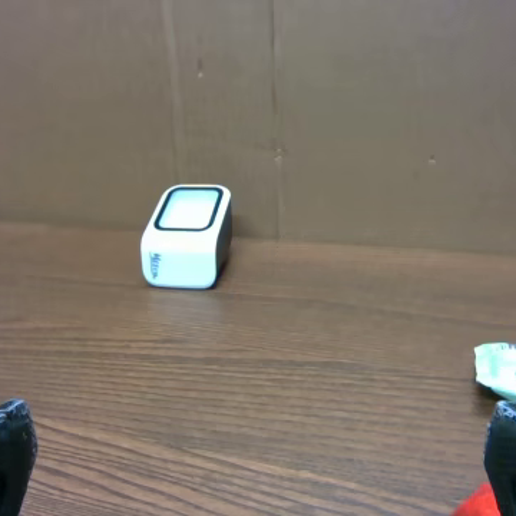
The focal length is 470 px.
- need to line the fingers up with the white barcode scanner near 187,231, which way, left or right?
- Left.
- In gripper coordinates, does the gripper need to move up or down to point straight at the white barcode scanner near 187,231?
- Down.
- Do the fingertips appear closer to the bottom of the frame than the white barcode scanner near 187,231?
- Yes.
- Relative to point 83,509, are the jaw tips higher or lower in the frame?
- Higher.
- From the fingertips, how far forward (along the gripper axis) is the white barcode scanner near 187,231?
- About 424 mm.
